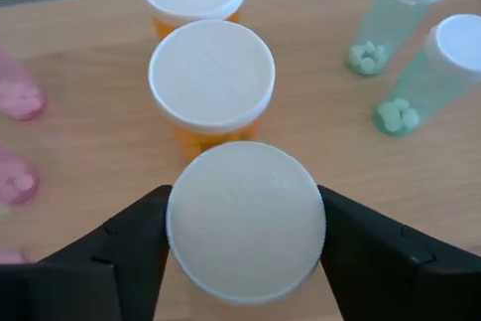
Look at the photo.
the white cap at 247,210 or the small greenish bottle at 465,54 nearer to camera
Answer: white cap
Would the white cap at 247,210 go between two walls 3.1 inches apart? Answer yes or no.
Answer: Yes.
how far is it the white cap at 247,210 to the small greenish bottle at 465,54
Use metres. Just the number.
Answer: 0.104
